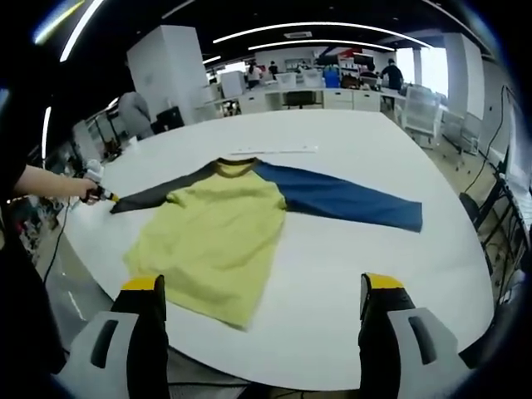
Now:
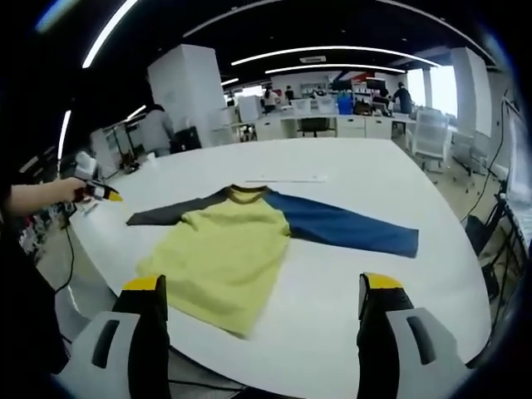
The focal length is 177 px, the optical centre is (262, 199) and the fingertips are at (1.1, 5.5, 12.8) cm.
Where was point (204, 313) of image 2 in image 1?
[197, 304]
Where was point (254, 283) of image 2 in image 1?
[249, 267]
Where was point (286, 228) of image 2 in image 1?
[281, 201]
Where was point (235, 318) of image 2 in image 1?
[231, 308]
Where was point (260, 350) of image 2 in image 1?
[259, 341]
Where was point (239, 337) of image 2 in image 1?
[236, 329]
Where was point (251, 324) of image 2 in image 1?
[248, 314]
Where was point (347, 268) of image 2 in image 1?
[348, 244]
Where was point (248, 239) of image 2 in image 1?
[240, 216]
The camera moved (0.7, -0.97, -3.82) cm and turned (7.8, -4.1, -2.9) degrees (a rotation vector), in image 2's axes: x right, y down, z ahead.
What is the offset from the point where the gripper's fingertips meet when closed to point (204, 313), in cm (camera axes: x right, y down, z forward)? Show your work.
Same point in image 1: (197, 304)
Lens distortion: too large to triangulate
Depth by eye ~ 24.6 cm
Right of the camera ~ -9.9 cm
Down from the camera ~ 19.6 cm
From the fingertips = (right, down, depth) - fingertips = (-9.9, 19.6, 24.6) - (1.1, 5.5, 12.8) = (-11.0, 14.1, 11.8) cm
Between the fingers? no
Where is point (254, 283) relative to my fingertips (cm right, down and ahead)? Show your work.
Same point in image 1: (249, 267)
Lens distortion: too large to triangulate
Depth by eye ~ 28.9 cm
Right of the camera ~ -1.4 cm
Down from the camera ~ 15.0 cm
From the fingertips = (right, down, depth) - fingertips = (-1.4, 15.0, 28.9) - (1.1, 5.5, 12.8) = (-2.5, 9.5, 16.1) cm
Between the fingers? no
